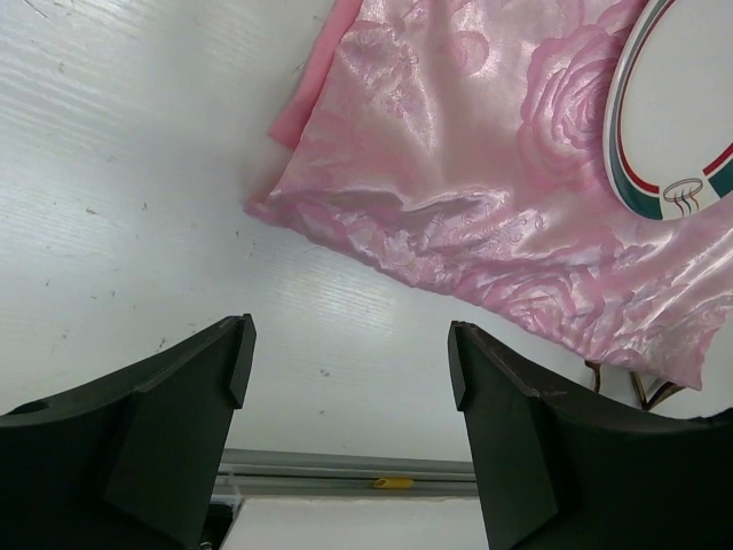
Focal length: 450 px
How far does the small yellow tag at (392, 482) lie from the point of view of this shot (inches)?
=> 17.6 inches.
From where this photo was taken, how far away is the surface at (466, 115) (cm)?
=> 27.7 centimeters.
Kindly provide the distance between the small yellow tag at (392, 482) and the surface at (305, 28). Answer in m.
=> 0.401 meters.
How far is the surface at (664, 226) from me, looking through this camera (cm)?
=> 37.4 centimeters.
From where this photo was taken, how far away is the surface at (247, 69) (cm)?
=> 22.8 centimeters.
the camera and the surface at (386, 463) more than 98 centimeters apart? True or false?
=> False.
